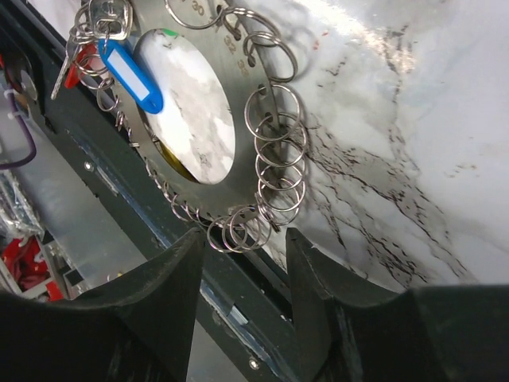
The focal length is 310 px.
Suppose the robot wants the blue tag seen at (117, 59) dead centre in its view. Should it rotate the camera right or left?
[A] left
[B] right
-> A
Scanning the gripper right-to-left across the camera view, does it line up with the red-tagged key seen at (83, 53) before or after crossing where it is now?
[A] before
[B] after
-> B
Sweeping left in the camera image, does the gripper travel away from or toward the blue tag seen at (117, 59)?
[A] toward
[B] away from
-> A
